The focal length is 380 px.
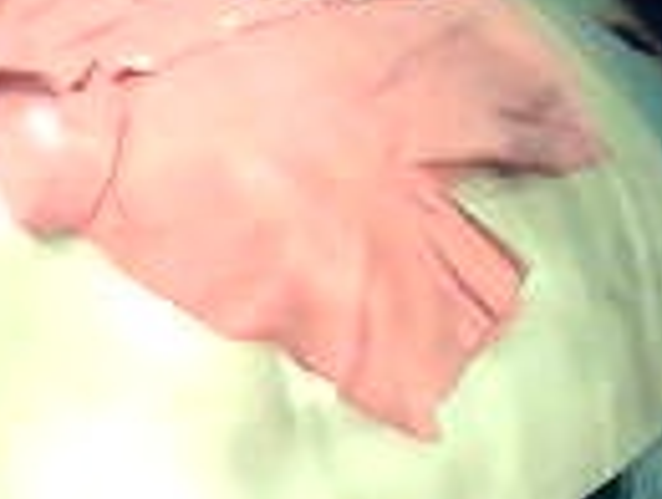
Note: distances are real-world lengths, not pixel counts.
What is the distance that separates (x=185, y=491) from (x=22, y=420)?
13.4cm

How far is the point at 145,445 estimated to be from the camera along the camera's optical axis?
8.23 inches

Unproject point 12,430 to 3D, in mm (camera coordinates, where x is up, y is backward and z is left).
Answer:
(-111, -183, 215)

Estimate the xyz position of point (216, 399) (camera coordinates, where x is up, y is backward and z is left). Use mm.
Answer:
(-94, -232, 69)

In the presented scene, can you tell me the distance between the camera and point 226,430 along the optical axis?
8.99 inches

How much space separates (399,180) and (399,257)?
0.166ft

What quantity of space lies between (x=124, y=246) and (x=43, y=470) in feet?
0.566

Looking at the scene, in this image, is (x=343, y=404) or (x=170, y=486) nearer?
(x=170, y=486)

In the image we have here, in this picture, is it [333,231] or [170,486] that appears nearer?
[170,486]

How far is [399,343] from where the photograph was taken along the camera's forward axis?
0.858 ft

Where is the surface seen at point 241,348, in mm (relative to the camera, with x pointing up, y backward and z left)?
(-62, -247, 55)

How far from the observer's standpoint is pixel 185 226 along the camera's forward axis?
24.5 cm

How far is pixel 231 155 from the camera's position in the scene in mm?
268

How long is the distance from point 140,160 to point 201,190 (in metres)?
0.046

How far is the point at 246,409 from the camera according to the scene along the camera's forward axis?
0.775 feet

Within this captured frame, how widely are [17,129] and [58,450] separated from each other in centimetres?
25.4

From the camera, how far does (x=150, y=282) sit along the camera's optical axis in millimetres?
230

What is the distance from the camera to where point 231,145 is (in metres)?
0.271

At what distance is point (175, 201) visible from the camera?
0.249 metres

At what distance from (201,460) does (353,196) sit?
0.203 meters
